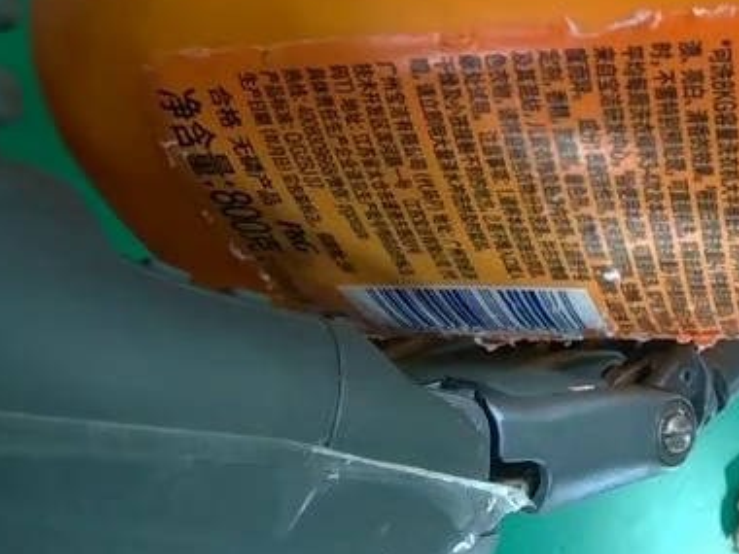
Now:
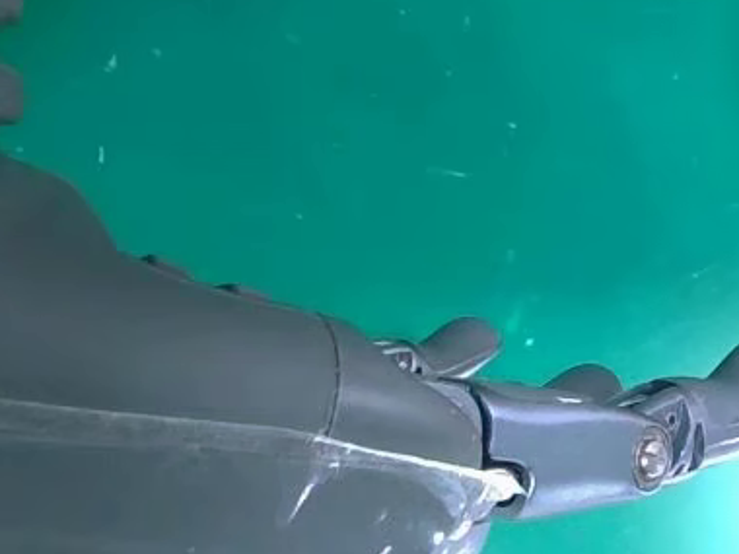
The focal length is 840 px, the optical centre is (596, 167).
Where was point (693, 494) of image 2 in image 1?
hidden
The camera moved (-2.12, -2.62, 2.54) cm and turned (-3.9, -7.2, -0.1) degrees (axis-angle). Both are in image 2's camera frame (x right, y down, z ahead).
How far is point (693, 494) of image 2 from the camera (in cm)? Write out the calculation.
In image 1: hidden, so can't triangulate
Depth ≈ 28.2 cm
